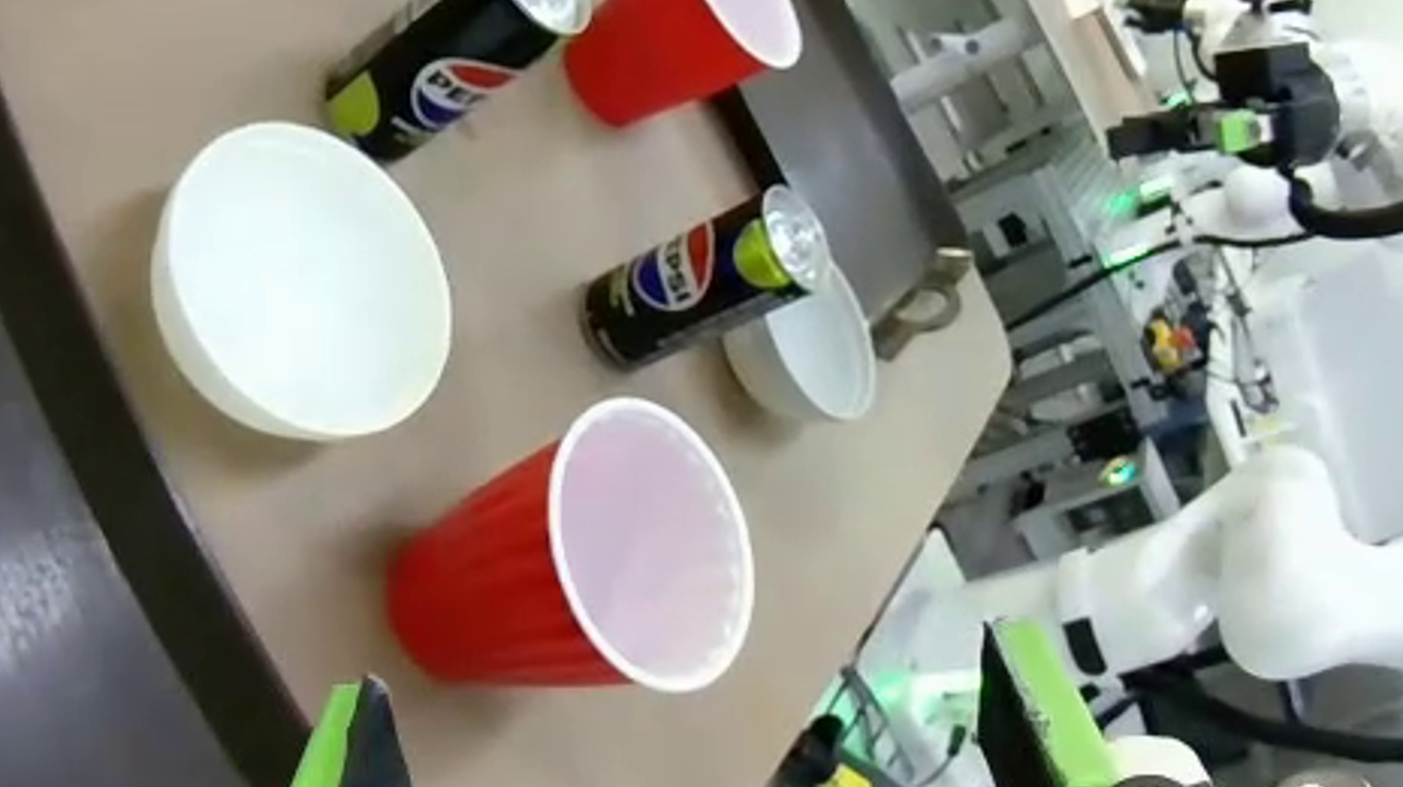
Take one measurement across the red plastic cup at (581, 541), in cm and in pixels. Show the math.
Actual size ≈ 11.6 cm
Edges: (420, 534), (748, 550)
Apparent size = √((748 - 420)² + (550 - 534)²) = 328 px
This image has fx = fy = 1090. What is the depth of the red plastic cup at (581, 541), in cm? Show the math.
Depth = focal length × actual size / apparent size = 1090 × 11.6 / 328 = 38.5 cm
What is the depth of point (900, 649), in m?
0.883
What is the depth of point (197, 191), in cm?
32.9
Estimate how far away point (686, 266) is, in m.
0.488
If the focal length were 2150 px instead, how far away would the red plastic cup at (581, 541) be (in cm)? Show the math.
Depth = focal length × actual size / apparent size = 2150 × 11.6 / 328 = 76.0 cm
